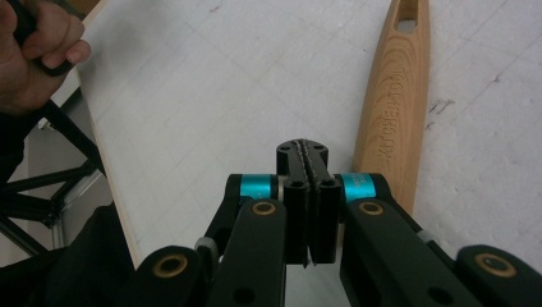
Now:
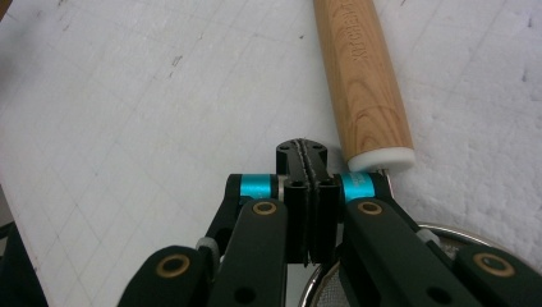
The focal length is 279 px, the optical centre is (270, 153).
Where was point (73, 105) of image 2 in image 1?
[231, 116]
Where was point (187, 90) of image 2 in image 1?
[482, 163]
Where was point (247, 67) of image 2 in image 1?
out of view
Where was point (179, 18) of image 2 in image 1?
[441, 37]
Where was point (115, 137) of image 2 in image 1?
hidden
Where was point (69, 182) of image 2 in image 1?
hidden
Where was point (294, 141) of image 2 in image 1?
on the gripper
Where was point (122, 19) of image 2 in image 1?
[315, 16]
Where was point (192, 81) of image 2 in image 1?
[492, 151]
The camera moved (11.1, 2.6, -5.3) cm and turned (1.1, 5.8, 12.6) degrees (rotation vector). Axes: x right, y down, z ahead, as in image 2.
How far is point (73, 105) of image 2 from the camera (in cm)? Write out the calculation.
In image 1: (231, 116)
Lens distortion: small
Corrected for the turn = (231, 116) rotated by (-1.1, -5.8, -12.6) degrees = (195, 133)
Parallax in x = 195 - 73 = 122 px
Pixels from centre = 195 - 270 = -75 px
Depth = (focal length × move right - pixels from centre × move ahead) / parallax = (279 × 11.1 - (-75) × (-5.3)) / 122 = (3096.9 - 397.5) / 122 = 2699.4 / 122 = 22.1 cm
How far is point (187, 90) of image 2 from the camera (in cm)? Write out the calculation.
In image 1: (482, 163)
Lens distortion: small
Corrected for the turn = (482, 163) rotated by (-1.1, -5.8, -12.6) degrees = (438, 127)
Parallax in x = 438 - 187 = 251 px
Pixels from centre = 438 - 270 = 168 px
Depth = (focal length × move right - pixels from centre × move ahead) / parallax = (279 × 11.1 - 168 × (-5.3)) / 251 = (3096.9 - (-890.4)) / 251 = 3987.3 / 251 = 15.9 cm
